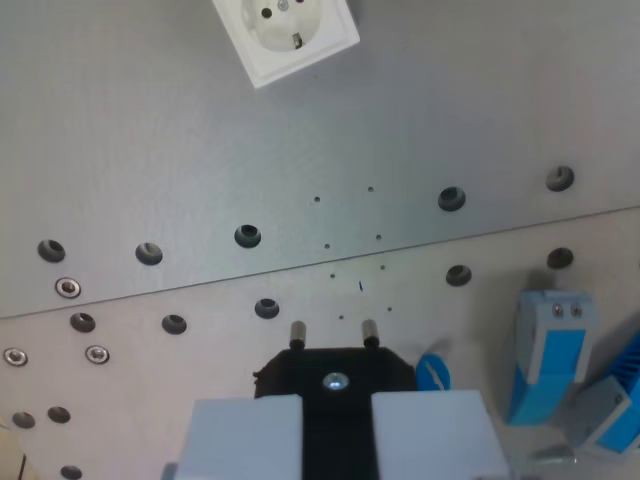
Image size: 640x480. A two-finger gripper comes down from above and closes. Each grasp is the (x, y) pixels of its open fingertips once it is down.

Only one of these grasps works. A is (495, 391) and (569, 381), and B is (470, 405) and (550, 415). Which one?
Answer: A

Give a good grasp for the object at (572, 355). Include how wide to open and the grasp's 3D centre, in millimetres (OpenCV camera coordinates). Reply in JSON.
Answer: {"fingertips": [[485, 331], [608, 318]], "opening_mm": 88, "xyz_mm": [163, 52, 442]}

